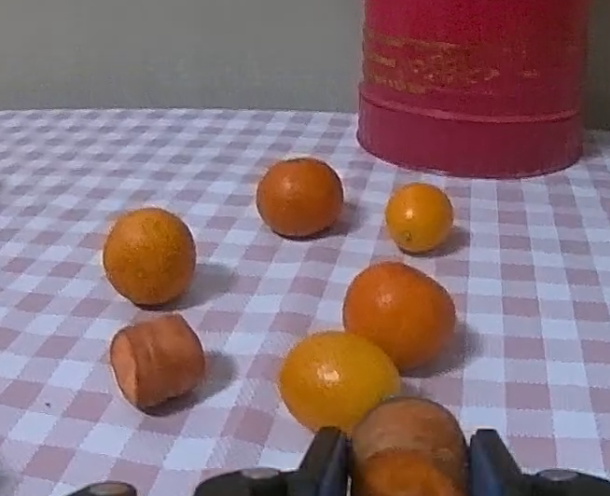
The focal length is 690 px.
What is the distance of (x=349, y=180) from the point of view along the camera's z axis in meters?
0.408

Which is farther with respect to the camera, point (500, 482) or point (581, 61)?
point (581, 61)

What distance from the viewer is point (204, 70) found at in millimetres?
584

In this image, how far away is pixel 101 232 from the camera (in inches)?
14.02

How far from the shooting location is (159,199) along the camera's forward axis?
391 millimetres

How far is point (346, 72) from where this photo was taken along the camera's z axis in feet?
1.826

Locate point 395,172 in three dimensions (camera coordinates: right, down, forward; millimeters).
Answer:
(54, -46, 416)

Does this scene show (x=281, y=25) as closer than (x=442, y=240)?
No

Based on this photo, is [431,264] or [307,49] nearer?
[431,264]

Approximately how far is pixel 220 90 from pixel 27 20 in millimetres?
211

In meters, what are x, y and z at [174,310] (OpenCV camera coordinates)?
(-0.054, 0.026, 0.285)

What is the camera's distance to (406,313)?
22.6 centimetres

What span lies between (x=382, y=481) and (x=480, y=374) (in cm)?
12.5

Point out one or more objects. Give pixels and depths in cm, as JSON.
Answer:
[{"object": "carrot chunk", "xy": [408, 469], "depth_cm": 12.2}]

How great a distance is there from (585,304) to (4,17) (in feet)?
1.918

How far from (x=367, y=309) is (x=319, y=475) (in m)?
0.124

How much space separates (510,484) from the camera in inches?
3.97

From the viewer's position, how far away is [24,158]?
0.471 meters
